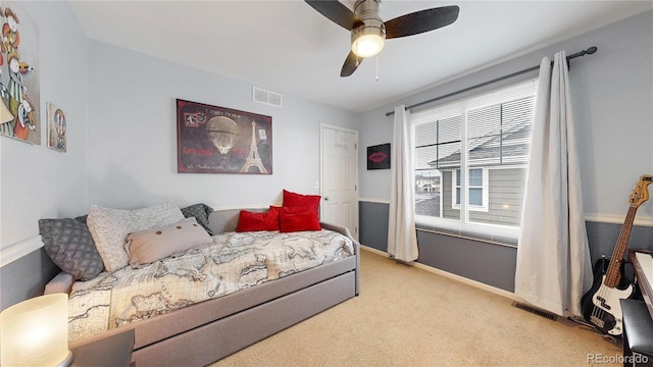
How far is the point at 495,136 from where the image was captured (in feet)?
8.25

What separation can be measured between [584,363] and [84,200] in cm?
402

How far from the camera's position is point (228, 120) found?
8.94 ft

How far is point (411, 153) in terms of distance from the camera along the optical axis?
326 centimetres

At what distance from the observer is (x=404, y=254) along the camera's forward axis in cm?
318

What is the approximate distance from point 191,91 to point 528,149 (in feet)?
11.9

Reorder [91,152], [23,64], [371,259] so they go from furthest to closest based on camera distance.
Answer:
[371,259] → [91,152] → [23,64]

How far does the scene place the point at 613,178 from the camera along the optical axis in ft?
6.03

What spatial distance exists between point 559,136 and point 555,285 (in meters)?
1.31

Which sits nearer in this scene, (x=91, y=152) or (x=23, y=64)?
(x=23, y=64)

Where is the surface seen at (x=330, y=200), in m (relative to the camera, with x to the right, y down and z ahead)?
(0.06, 0.28, 3.78)

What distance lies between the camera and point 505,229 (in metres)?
2.44

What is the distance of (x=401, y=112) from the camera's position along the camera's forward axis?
3264 mm

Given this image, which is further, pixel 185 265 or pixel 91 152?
pixel 91 152

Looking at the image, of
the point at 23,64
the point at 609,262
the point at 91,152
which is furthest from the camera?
the point at 91,152

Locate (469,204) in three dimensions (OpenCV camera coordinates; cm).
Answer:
(178, 26, 277)

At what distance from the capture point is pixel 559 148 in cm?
197

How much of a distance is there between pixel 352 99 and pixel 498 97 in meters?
1.86

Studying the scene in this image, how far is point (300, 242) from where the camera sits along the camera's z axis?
218cm

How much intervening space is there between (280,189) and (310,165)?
0.63m

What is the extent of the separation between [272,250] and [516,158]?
8.68 feet

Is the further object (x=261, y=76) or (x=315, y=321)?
(x=261, y=76)

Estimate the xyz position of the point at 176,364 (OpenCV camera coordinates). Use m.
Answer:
(-0.94, 1.13, 1.40)
